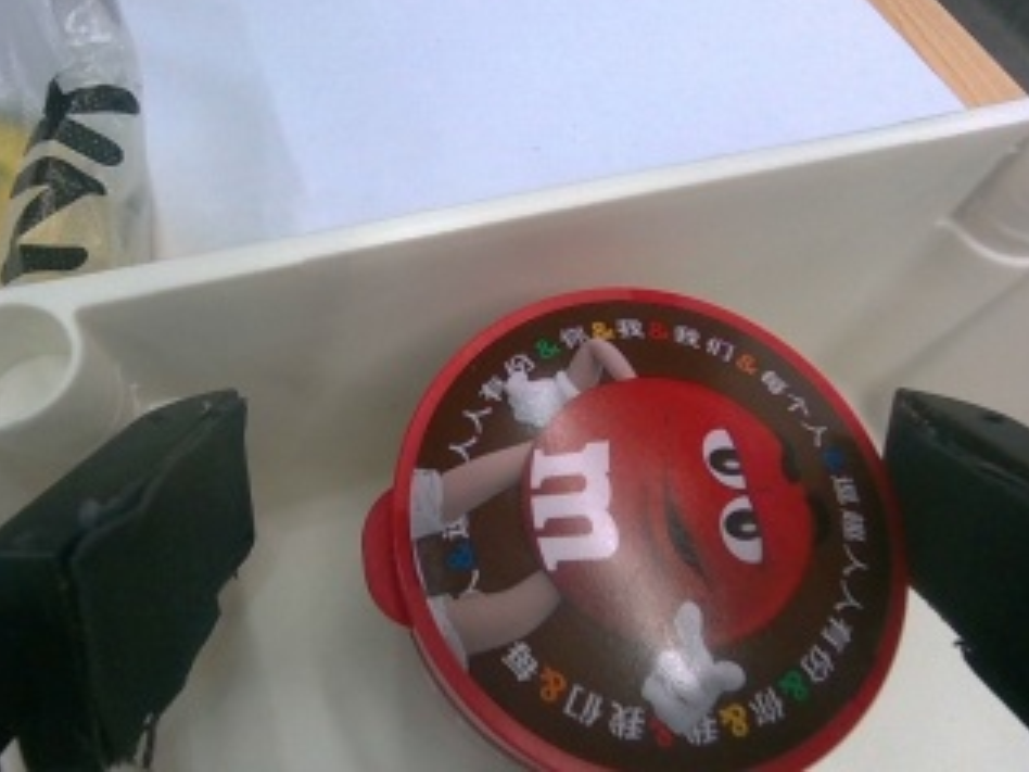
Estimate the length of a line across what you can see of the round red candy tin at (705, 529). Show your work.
Real size ≈ 6.3 cm
Edge pixels: (366, 529), (900, 529)
Size in the image = 900 - 366 = 534 px
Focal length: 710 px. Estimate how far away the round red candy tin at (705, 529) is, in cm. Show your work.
Depth = focal length * real size / size in the image = 710 * 6.3 / 534 = 8.4 cm
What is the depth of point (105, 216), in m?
0.14
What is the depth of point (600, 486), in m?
0.09
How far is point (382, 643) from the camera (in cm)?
14.4
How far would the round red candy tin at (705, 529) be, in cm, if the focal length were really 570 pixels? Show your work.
Depth = focal length * real size / size in the image = 570 * 6.3 / 534 = 6.7 cm
